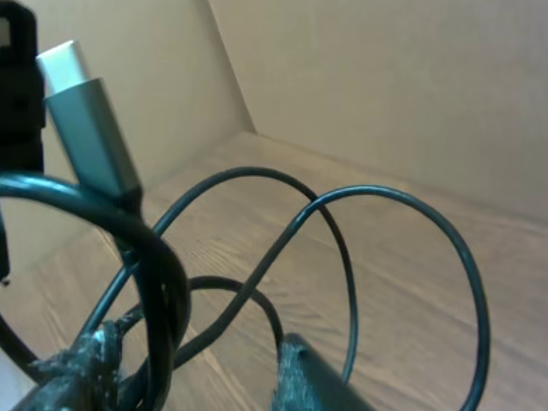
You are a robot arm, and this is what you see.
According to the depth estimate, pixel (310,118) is 82.0 cm from the camera.
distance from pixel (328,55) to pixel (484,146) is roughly 25.1 cm
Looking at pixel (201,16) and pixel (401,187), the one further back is pixel (201,16).
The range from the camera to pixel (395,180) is 71.7 cm.
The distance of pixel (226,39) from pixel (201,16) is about 7.4 cm.
